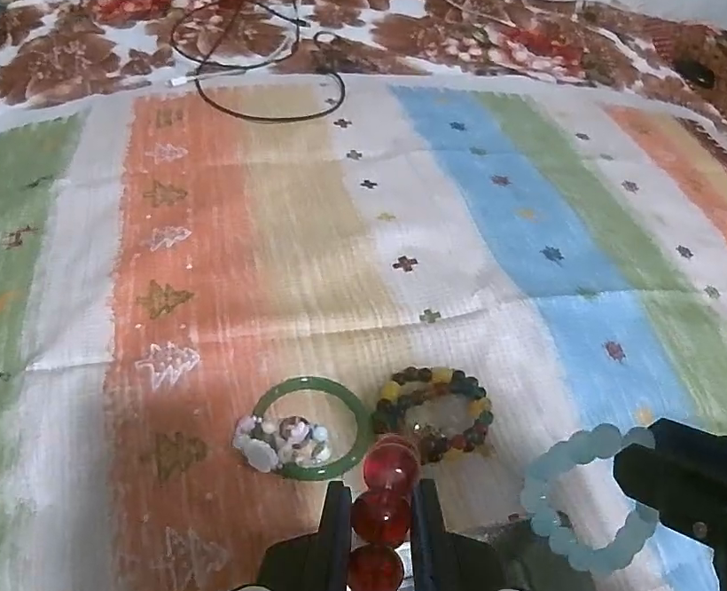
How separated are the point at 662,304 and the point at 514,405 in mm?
210

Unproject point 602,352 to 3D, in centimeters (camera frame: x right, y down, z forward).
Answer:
(18.8, 4.1, 39.9)

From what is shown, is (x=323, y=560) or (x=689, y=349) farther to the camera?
(x=689, y=349)

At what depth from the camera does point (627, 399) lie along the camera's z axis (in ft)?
1.217

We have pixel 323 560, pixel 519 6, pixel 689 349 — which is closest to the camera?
pixel 323 560

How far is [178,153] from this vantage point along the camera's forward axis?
1.717ft

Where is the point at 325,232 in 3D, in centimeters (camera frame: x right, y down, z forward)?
(-3.2, -5.4, 46.2)

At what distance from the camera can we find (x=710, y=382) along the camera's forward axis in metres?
0.394

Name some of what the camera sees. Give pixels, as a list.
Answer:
- red bracelet (379, 522)

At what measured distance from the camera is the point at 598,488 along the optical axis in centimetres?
31.3

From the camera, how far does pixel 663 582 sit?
0.870ft

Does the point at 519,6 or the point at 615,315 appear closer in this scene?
the point at 615,315

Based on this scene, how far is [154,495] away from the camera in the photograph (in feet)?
0.916

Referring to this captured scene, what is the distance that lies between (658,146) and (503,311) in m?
0.498

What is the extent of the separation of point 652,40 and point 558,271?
84.4 cm

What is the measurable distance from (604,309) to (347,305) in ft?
0.714

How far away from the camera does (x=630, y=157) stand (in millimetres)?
661

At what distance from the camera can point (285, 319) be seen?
388 mm
